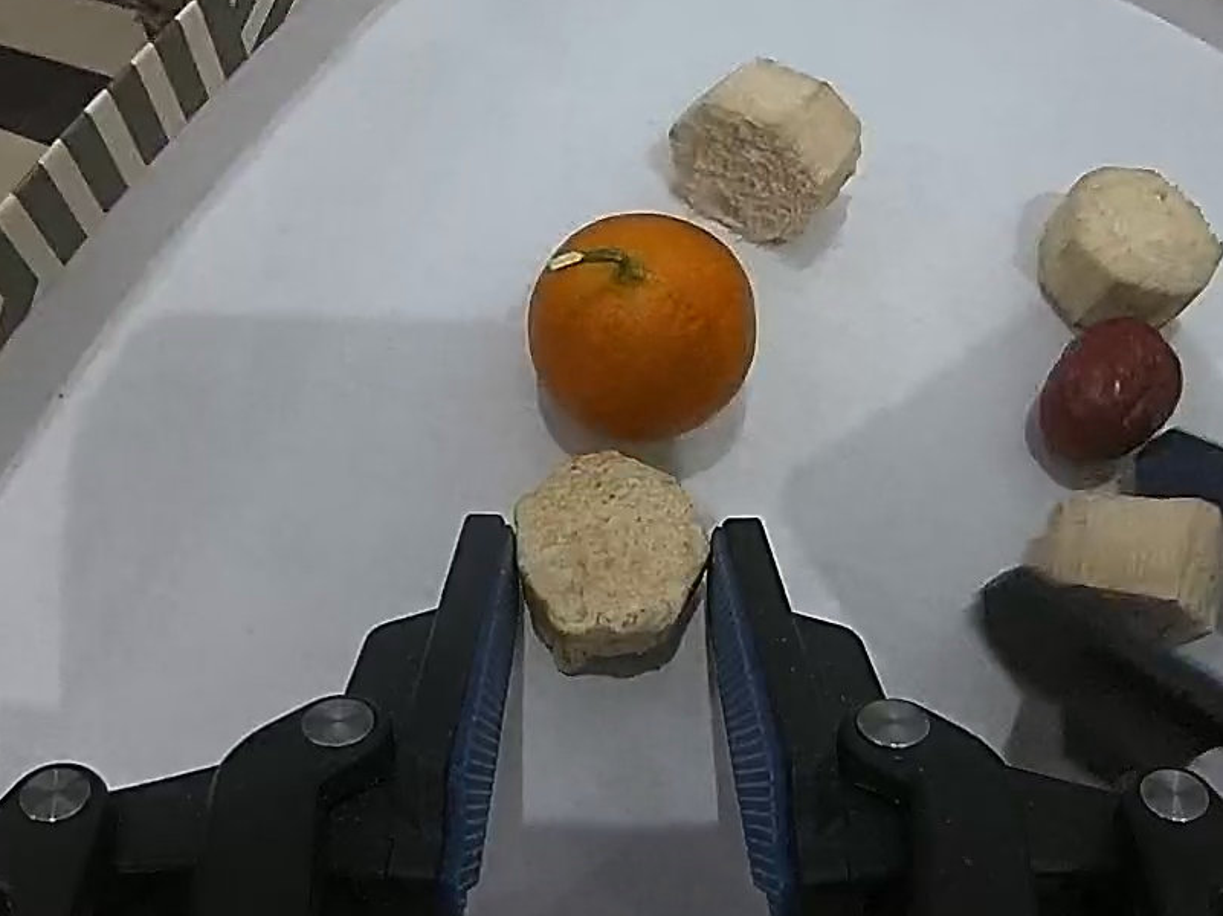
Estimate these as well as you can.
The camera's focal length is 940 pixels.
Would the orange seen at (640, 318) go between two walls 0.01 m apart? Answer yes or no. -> No.
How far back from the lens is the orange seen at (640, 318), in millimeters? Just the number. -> 120
